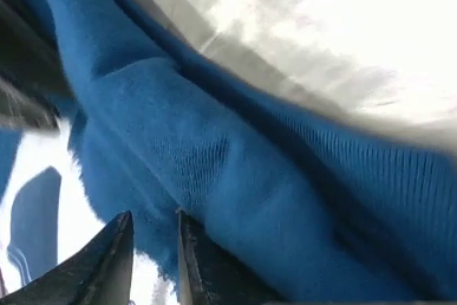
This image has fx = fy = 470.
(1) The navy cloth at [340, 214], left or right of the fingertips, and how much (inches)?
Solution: right 1.6 inches
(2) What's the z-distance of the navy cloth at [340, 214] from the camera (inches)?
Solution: 3.8 inches
